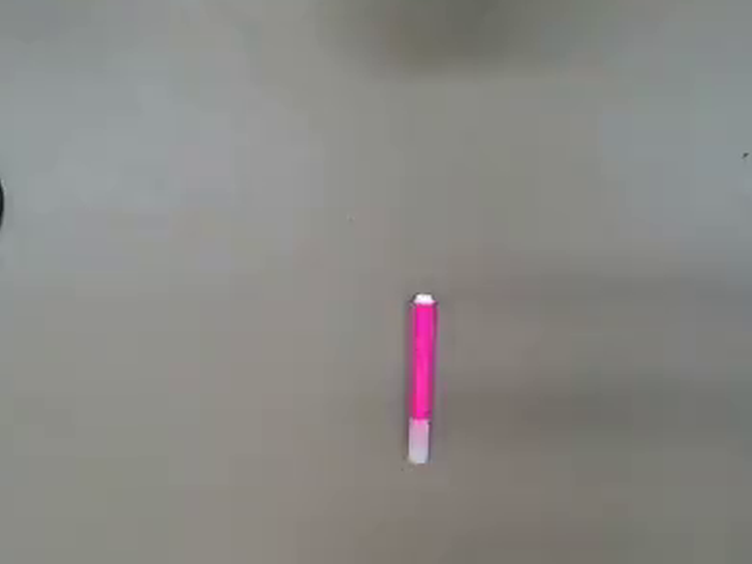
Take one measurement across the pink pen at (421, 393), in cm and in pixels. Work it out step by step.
Real size ≈ 13.4 cm
Endpoints: (419, 464), (424, 295)
Size in pixels = √((424 − 419)² + (464 − 295)²) = 169 px
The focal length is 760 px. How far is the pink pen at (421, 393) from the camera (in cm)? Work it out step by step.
Distance = focal length × real size ÷ size in pixels = 760 × 13.4 ÷ 169 = 60.3 cm
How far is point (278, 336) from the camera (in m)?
0.59
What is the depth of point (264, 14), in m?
0.54
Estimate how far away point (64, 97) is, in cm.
55.0
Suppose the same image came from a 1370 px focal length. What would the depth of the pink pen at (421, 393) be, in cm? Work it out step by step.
Distance = focal length × real size ÷ size in pixels = 1370 × 13.4 ÷ 169 = 108.6 cm
